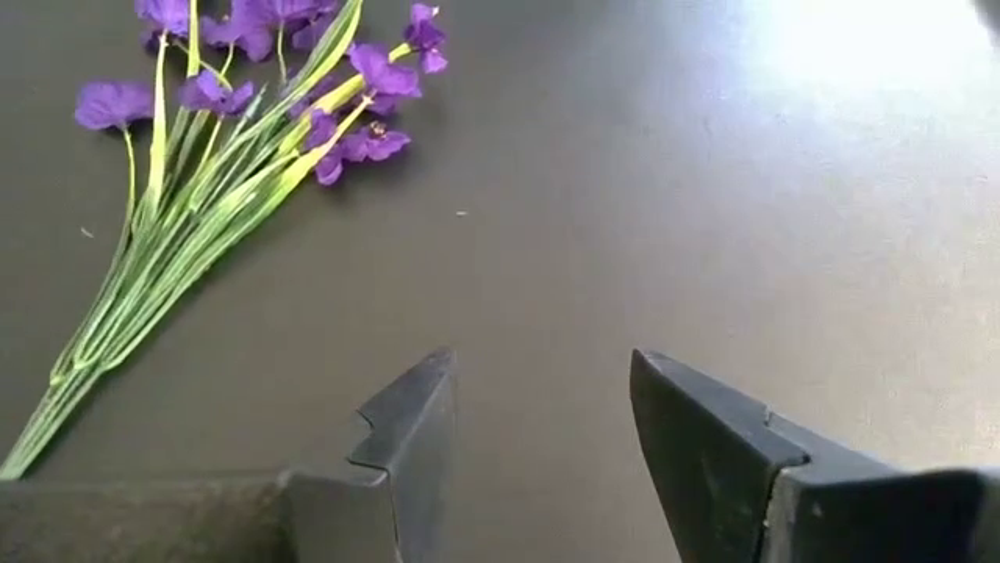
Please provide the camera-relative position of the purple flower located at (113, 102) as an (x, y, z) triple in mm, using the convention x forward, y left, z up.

[238, 188, 86]

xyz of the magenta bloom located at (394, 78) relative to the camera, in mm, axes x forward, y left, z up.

[237, 53, 95]

